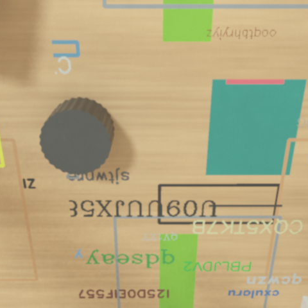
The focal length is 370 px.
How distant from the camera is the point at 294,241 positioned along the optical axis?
0.289m

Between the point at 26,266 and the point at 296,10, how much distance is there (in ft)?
0.875

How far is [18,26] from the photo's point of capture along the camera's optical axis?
0.721ft

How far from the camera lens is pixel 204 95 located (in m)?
0.239

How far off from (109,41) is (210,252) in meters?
0.176

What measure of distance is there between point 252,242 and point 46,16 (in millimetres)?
217

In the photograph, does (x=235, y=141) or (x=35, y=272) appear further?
(x=35, y=272)

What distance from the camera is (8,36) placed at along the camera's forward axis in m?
0.222

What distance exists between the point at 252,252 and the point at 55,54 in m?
0.206

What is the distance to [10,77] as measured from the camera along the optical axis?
0.233 metres

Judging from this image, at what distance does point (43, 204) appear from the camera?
0.272 m

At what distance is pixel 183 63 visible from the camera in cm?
23.0

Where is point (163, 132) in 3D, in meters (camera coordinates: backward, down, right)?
(-0.249, -0.014, 0.007)

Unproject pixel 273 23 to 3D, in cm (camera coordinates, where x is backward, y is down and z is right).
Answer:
(-22.1, -7.7, 7.1)

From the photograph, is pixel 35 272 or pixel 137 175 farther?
pixel 35 272

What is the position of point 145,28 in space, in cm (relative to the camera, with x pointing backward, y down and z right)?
(-22.1, -7.5, -0.5)

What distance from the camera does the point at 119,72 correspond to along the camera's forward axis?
9.14 inches

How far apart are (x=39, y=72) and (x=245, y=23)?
12.9cm

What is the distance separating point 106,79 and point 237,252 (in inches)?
6.59

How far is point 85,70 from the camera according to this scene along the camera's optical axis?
231 millimetres
